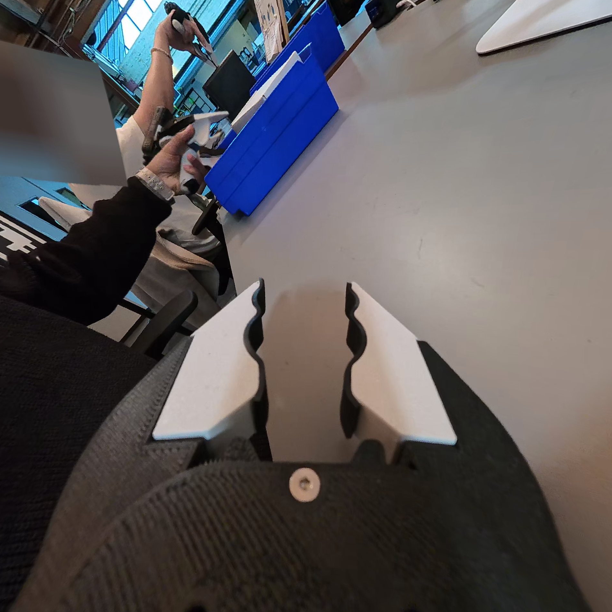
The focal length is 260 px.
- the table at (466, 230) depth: 17.3 cm
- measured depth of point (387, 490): 4.9 cm
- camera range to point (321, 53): 69.9 cm
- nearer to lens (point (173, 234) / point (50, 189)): point (173, 234)
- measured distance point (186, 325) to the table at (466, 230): 118.0 cm
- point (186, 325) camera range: 115.5 cm
